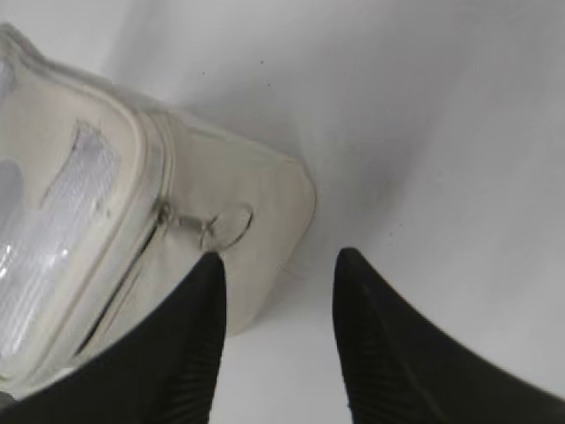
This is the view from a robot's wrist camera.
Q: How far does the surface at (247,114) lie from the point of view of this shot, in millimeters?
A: Approximately 327 mm.
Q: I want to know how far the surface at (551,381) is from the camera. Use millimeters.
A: The surface at (551,381) sits about 209 mm away.
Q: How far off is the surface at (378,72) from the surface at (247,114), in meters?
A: Somewhere around 0.102 m.
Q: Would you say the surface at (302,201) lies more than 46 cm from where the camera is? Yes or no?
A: No.
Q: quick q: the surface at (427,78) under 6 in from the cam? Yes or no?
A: No.
